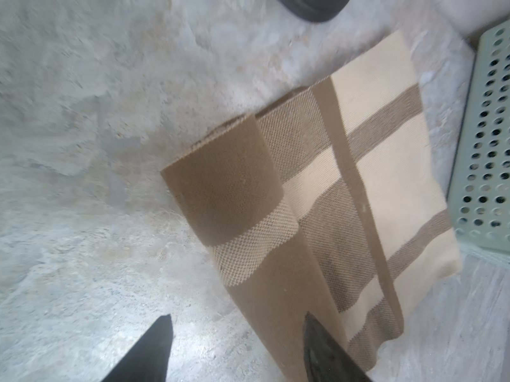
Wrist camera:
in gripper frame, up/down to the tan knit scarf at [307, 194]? up by 3 mm
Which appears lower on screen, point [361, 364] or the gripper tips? point [361, 364]
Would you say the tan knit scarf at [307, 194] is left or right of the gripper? right
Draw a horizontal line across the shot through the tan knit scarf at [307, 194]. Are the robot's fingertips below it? yes
